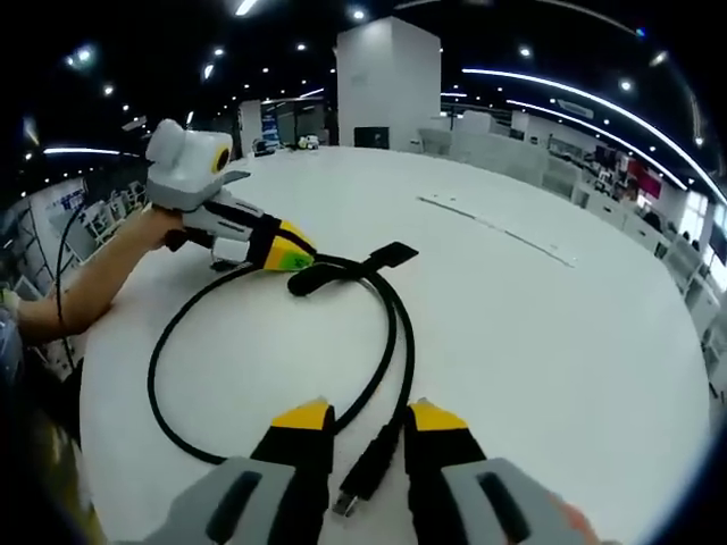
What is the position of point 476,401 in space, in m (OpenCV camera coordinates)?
(0.067, 0.068, 0.122)

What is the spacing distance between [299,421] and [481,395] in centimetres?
10.7

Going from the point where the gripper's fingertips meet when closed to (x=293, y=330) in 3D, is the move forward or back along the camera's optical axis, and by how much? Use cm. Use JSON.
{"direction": "forward", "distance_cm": 4.1}

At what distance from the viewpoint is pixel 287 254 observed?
21.1 centimetres

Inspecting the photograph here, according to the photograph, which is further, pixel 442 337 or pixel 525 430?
pixel 442 337

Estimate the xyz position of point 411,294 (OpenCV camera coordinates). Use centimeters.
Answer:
(3.8, 0.5, 20.0)

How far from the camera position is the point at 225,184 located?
623 mm

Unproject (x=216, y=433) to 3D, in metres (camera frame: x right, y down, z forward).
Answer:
(-0.088, 0.085, 0.101)

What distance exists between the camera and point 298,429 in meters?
0.079

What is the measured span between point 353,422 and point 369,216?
0.930ft

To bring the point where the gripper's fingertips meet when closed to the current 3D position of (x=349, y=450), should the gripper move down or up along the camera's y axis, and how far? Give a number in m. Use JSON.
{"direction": "down", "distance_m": 0.028}

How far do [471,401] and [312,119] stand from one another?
20.044ft

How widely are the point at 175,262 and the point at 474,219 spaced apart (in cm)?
44.8

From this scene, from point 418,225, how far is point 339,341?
213 mm

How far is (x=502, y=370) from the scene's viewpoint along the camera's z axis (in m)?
0.137

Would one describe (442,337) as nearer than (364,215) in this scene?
Yes

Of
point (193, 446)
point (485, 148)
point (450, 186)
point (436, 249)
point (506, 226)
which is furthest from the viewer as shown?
point (485, 148)

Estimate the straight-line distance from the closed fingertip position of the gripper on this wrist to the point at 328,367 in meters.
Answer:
0.039

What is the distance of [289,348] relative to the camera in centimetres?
15.6

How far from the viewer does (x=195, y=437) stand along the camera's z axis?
96 mm

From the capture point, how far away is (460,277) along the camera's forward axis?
219 mm

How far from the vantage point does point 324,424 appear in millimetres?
84

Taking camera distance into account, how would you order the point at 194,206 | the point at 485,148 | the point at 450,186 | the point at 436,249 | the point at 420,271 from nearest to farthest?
the point at 194,206
the point at 420,271
the point at 436,249
the point at 450,186
the point at 485,148

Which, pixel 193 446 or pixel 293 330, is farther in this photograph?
pixel 293 330

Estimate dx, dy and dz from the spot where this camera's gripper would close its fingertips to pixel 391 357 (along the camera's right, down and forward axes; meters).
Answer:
(0.005, -0.011, 0.021)

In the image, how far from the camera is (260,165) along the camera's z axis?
882mm

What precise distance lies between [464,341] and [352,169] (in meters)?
0.609
